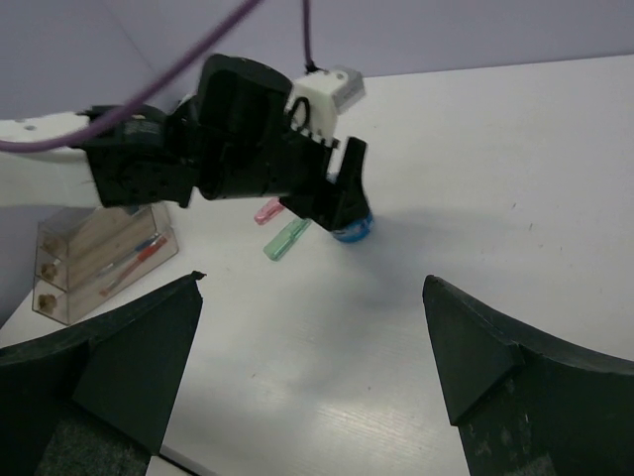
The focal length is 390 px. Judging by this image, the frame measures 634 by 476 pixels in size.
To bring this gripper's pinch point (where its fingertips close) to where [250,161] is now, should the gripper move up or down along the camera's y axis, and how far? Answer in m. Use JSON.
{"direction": "up", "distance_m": 0.082}

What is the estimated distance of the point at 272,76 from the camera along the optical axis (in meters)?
0.30

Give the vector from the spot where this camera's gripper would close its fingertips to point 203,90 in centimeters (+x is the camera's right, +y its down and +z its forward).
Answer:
(-8.4, -12.6, 13.7)

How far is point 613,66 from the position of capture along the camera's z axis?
0.56 metres

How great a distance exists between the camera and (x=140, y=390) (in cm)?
10.2

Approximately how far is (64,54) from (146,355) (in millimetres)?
935

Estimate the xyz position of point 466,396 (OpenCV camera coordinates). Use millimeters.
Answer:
(38, 43, 103)

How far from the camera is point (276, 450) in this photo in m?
0.41

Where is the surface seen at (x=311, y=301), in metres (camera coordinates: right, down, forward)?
(-0.018, 0.087, 0.505)

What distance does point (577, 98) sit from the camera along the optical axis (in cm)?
54.8

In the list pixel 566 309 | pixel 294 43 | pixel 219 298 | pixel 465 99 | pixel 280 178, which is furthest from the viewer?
pixel 294 43

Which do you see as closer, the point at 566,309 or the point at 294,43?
the point at 566,309

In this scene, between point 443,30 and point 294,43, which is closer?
point 443,30

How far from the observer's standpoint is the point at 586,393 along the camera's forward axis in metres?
0.06

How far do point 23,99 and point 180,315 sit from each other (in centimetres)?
85.5

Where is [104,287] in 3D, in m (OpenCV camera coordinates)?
(-0.379, 0.089, 0.661)

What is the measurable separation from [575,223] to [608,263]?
0.06 m

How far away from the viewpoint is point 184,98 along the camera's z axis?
1.02 m

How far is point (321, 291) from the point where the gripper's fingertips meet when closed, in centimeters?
36.4

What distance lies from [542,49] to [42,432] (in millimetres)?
740

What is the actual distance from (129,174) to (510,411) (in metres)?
0.29

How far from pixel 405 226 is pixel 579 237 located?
0.20 meters

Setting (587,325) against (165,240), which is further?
(165,240)

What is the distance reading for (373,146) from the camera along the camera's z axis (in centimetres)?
63.6

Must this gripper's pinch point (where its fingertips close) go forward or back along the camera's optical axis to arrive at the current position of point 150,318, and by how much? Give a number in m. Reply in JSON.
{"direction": "back", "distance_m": 0.042}

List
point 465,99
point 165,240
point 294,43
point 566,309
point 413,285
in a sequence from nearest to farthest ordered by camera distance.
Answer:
point 566,309
point 413,285
point 465,99
point 165,240
point 294,43

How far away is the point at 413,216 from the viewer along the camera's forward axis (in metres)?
0.53
